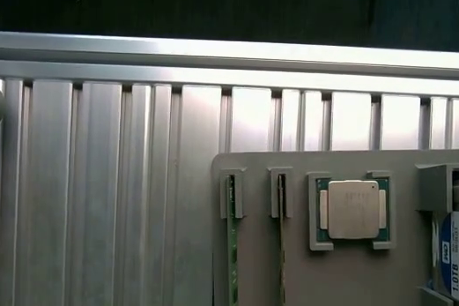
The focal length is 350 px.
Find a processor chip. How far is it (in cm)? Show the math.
Location: (352, 200)
Opposite edges: (352, 180), (354, 238)
Span in the image = √((354 - 352)² + (238 - 180)²) = 58 px
True span ≈ 4.3 cm
Distance from the camera = focal length × true span / span in the image = 350 × 4.3 / 58 = 25.9 cm
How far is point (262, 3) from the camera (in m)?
1.143
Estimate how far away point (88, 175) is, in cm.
27.4
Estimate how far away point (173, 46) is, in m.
0.274
